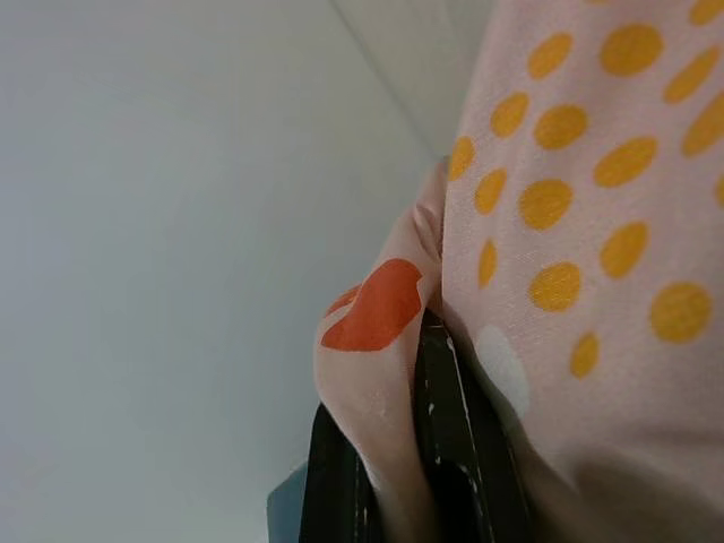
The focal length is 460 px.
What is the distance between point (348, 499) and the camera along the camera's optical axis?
62 mm

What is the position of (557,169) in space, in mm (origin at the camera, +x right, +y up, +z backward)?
(30, 16, -73)

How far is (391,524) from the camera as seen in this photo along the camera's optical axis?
63 mm

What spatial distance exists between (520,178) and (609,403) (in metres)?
0.038

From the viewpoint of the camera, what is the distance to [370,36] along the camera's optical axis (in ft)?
2.281

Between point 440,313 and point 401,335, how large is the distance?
15 millimetres

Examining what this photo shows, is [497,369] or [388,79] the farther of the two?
[388,79]

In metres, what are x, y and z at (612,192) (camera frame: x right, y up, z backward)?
(0.036, 0.011, -0.067)

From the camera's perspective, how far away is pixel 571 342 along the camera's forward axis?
0.218ft

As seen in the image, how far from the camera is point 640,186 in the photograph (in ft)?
0.212

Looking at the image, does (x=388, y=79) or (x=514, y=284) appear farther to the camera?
(x=388, y=79)

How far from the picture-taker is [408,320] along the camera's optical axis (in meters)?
0.080

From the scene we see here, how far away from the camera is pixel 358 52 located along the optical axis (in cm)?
72.4

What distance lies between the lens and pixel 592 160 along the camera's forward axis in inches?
2.74

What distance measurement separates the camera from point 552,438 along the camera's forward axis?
6.7cm

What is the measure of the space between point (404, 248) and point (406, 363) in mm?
35

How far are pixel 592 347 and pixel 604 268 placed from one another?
11 mm

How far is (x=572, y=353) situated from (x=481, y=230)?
2.8 centimetres

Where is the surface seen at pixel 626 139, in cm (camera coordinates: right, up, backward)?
(3.8, 1.9, -6.7)

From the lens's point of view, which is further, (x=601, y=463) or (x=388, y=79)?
(x=388, y=79)
